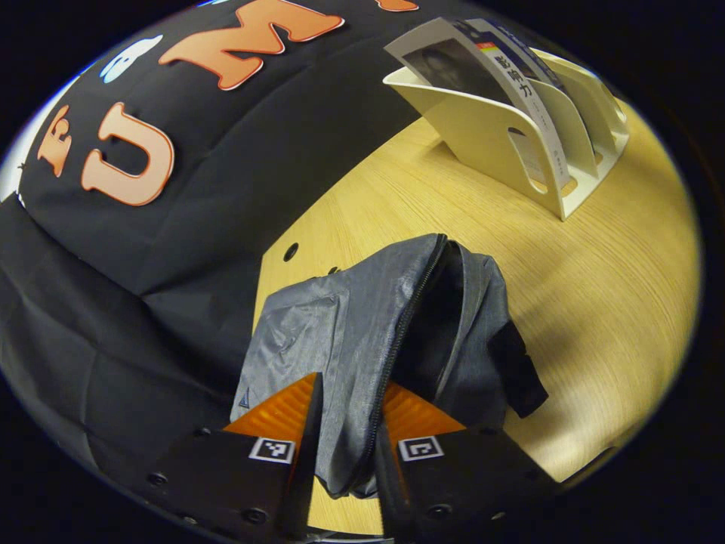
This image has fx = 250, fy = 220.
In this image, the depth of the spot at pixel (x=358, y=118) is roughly 49.5 centimetres.
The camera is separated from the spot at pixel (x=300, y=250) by 53.0 centimetres.
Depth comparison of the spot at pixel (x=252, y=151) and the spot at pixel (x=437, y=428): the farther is the spot at pixel (x=252, y=151).
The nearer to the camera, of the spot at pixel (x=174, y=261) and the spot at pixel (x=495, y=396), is the spot at pixel (x=495, y=396).
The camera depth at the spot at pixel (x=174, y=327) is 66.9 centimetres.
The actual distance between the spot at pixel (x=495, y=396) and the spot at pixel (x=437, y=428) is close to 10.1 centimetres.
